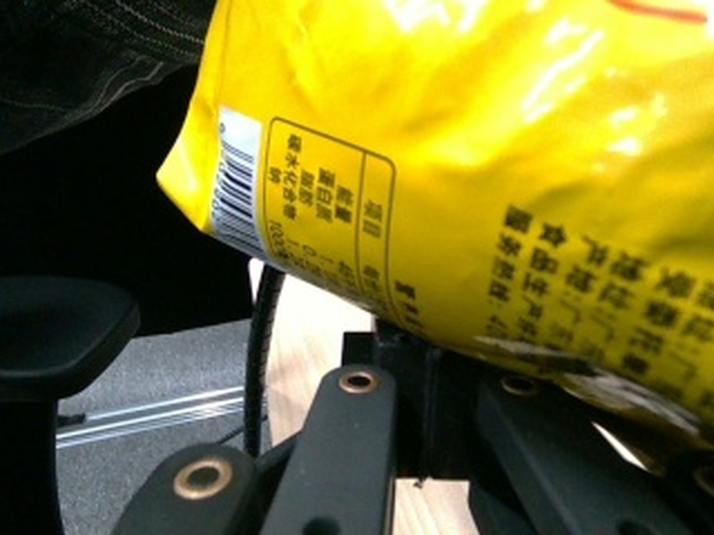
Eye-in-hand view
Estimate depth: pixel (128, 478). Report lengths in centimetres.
99.8 centimetres
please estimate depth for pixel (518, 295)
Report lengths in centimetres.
6.1 centimetres
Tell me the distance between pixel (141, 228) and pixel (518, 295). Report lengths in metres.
1.052 metres
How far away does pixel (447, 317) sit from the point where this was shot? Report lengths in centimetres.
6.9 centimetres
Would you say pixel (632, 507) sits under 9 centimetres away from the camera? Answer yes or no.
Yes
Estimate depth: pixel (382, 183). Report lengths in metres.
0.066 metres
